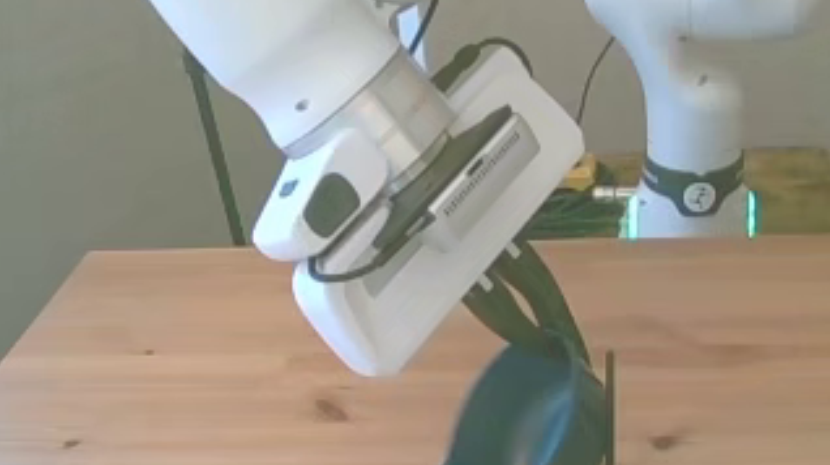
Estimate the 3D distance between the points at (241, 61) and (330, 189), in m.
0.08
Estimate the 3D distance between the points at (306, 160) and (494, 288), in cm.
13.4
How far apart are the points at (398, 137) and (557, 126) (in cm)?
12.1
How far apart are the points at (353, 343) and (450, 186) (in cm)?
10.7
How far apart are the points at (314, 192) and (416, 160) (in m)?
0.06
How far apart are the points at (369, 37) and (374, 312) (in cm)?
14.5
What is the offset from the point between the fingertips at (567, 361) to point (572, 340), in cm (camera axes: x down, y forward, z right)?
-1.4, -1.2, 0.3
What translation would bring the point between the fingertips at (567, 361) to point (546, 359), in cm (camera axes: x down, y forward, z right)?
-0.2, -1.5, -1.3
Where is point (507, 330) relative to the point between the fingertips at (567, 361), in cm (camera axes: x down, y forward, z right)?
-2.0, -2.8, -3.7
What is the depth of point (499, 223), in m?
0.60
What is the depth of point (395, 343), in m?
0.57
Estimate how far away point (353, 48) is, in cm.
52.7
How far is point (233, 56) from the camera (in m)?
0.51
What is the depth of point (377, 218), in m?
0.55
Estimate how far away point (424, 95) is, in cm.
55.2
